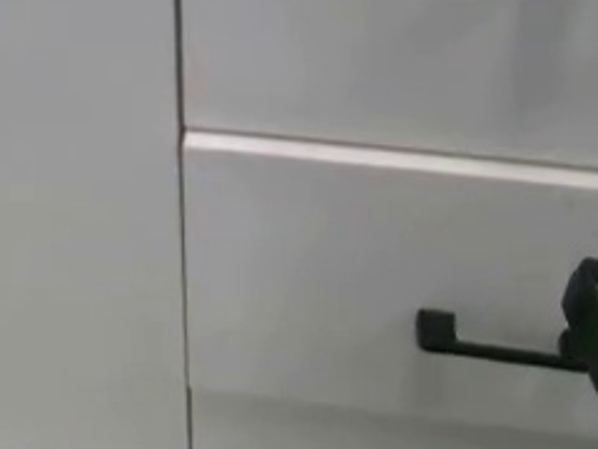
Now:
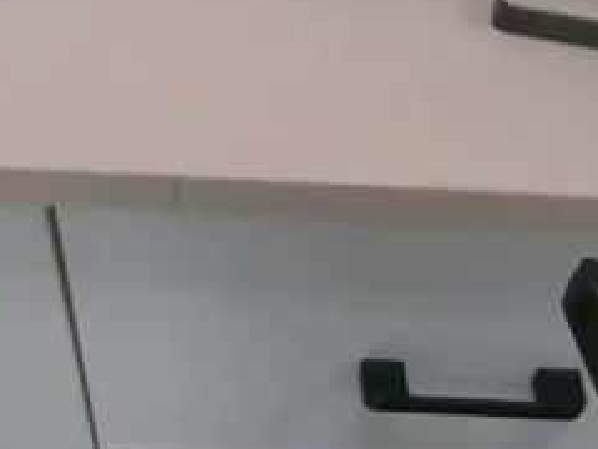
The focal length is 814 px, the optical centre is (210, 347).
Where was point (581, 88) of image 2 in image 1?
out of view
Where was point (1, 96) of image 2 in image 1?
out of view
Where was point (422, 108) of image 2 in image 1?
out of view
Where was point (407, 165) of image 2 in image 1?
out of view
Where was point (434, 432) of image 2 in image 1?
out of view
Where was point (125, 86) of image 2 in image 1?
out of view
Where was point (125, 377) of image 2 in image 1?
out of view
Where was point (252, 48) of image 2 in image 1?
out of view
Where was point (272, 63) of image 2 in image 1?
out of view
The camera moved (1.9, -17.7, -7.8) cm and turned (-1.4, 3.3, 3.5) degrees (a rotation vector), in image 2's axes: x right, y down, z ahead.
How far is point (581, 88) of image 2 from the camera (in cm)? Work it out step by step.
Match in image 1: out of view, so can't triangulate
Depth ≈ 27.6 cm
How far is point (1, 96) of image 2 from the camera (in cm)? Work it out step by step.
Match in image 1: out of view, so can't triangulate
Depth ≈ 27.3 cm
